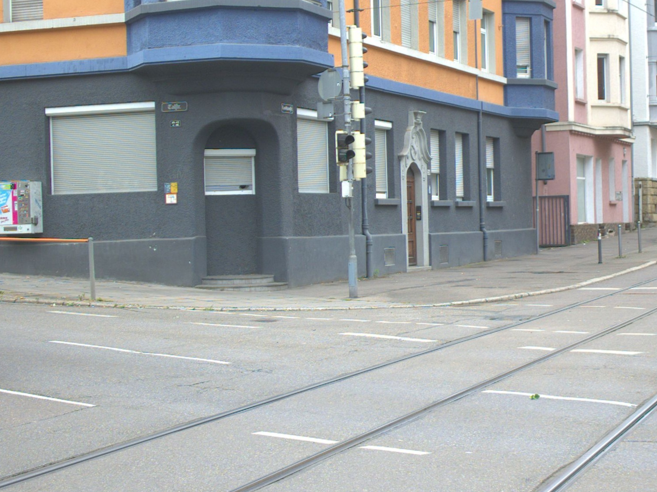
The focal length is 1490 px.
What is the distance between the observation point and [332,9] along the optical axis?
2832 centimetres

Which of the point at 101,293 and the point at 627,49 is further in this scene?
the point at 627,49

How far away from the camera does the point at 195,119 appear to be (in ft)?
93.0

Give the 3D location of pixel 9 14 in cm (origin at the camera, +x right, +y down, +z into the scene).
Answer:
(-636, -459, 2991)

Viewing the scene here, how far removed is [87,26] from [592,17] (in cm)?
2671

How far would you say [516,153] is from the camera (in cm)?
4291

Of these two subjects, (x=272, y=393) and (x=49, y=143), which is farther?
(x=49, y=143)

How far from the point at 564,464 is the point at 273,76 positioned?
1926 cm

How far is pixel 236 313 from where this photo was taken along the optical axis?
22946 mm

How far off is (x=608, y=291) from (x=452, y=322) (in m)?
7.72

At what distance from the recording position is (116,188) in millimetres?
29263

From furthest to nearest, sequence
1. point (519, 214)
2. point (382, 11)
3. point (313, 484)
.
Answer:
point (519, 214) > point (382, 11) > point (313, 484)

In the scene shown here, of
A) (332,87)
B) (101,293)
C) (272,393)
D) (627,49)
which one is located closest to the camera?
(272,393)

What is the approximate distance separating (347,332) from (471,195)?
20.9 meters

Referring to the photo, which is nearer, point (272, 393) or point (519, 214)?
point (272, 393)

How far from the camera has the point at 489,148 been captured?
40.6 metres

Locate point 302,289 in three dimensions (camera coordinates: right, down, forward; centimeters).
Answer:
(-49, 82, 2847)

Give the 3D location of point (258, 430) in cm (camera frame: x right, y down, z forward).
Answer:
(-52, 134, 1098)

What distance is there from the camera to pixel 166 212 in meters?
28.6

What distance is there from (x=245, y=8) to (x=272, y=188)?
381 centimetres

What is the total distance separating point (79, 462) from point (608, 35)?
151 feet

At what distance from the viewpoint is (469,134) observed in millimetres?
39730

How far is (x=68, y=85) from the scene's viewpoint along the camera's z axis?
29.5 m
